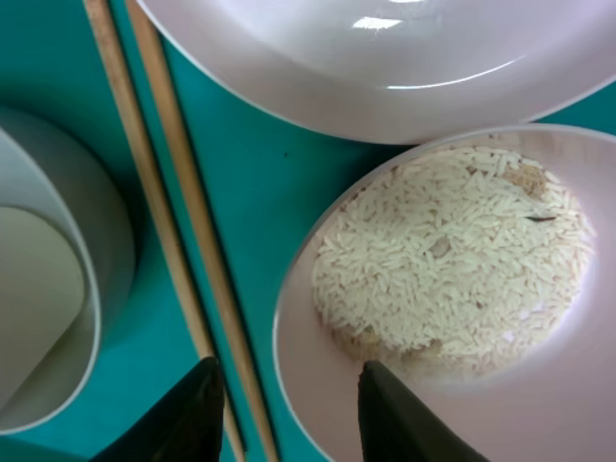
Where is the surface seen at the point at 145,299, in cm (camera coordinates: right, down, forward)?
(-6.9, 2.9, 17.4)

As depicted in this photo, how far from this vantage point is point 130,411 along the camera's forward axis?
0.640 ft

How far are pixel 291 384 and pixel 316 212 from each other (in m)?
0.06

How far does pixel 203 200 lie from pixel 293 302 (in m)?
0.06

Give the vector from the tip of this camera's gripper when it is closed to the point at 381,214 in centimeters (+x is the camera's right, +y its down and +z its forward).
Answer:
(2.9, -4.0, 4.6)

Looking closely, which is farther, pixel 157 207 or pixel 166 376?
pixel 166 376

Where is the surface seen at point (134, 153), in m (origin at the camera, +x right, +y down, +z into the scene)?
(-0.063, -0.028, 0.149)

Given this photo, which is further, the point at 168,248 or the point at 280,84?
the point at 168,248

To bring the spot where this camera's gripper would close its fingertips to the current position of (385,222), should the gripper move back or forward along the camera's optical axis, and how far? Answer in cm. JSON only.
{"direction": "forward", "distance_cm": 4.7}

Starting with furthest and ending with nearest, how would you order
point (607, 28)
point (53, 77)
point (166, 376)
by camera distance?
point (166, 376), point (53, 77), point (607, 28)

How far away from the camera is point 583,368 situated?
0.14m

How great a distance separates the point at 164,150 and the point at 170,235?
0.03 metres

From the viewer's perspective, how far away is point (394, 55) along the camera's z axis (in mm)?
128

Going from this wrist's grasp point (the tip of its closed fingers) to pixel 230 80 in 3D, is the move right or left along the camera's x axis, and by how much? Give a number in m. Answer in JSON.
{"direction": "left", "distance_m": 0.018}

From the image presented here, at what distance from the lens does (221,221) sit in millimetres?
160

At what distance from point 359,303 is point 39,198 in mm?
129

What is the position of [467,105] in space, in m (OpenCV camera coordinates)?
(0.047, -0.037, 0.123)

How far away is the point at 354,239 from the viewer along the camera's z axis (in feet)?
0.47

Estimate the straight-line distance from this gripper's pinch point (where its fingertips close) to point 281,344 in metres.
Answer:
0.03

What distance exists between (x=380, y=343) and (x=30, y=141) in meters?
0.13

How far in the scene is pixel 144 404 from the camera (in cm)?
19.3

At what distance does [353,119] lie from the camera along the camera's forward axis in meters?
0.12

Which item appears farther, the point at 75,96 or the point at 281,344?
the point at 75,96

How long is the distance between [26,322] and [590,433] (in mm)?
182

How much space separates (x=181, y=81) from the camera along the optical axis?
0.471ft

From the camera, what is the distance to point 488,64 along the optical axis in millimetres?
126

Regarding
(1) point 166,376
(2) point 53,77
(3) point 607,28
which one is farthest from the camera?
(1) point 166,376
